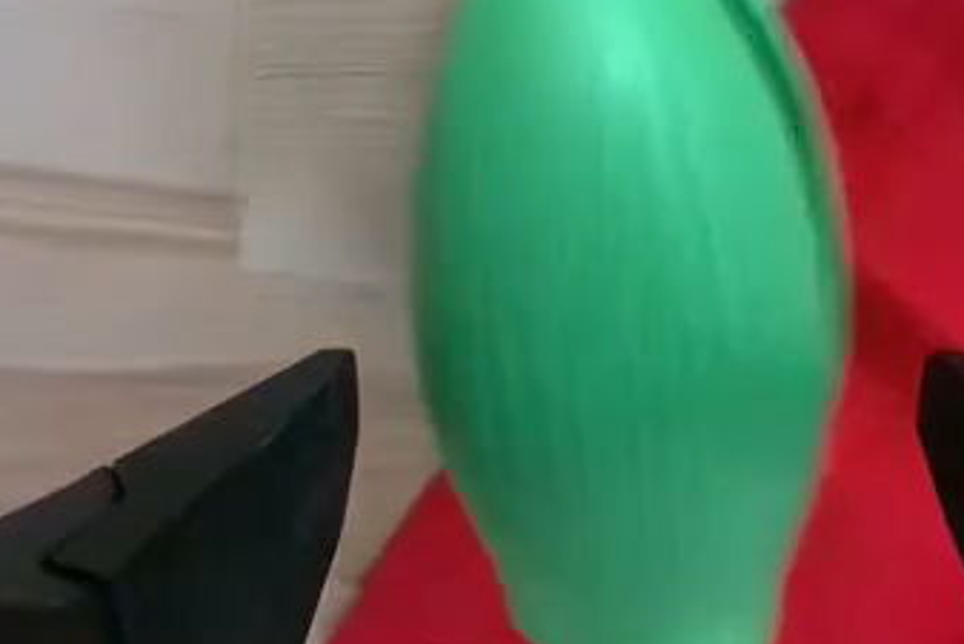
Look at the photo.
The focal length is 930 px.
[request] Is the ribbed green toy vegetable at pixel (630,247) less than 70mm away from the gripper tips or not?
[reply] Yes
